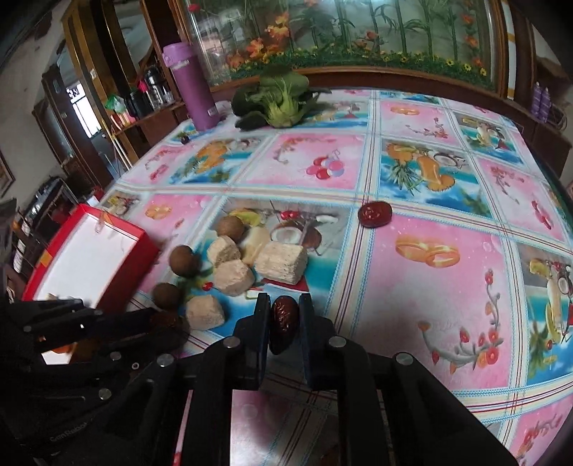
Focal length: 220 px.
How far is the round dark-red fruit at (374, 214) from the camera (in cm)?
16.3
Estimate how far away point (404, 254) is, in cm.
14.1
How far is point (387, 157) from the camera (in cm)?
21.7
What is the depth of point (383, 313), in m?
0.12
